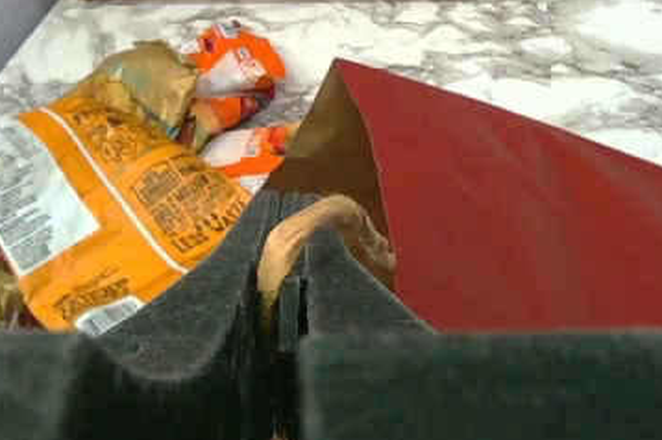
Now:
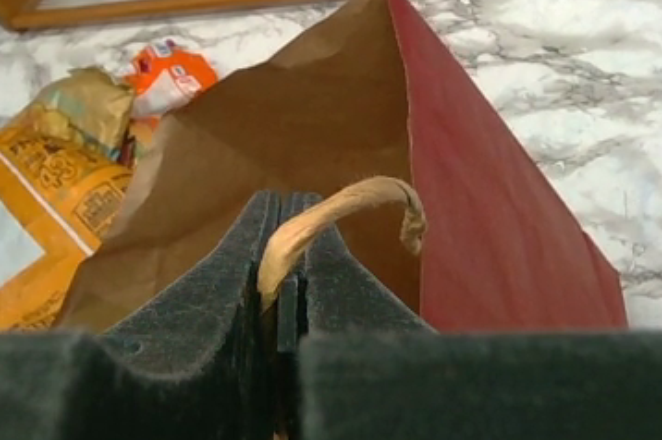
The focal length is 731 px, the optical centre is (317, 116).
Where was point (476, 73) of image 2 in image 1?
[548, 83]
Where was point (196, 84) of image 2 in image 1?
[261, 68]
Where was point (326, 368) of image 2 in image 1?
on the gripper
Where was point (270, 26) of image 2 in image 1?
[338, 16]
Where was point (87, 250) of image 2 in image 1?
[142, 228]
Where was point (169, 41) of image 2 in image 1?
[235, 22]
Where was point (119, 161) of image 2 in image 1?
[178, 140]
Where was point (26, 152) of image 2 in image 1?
[89, 123]
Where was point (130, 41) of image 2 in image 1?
[195, 18]
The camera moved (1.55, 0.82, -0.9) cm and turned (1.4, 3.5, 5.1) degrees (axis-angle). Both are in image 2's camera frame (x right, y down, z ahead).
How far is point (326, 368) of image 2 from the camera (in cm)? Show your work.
In image 1: it moves with the camera, so can't triangulate
Depth ~ 3.4 cm
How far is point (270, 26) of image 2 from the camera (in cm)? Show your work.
In image 1: (338, 16)
Lens distortion: small
With the camera's turn undone = (338, 16) rotated by (-1.4, -3.5, -5.1) degrees = (285, 35)
Parallax in x = 285 - 270 = 15 px
Pixels from centre = 285 - 317 = -32 px
Depth = (focal length * move right - pixels from centre * move ahead) / parallax = (731 * 1.55 - (-32) * (-0.9)) / 15 = (1133.05 - 28.8) / 15 = 1104.25 / 15 = 73.6 cm
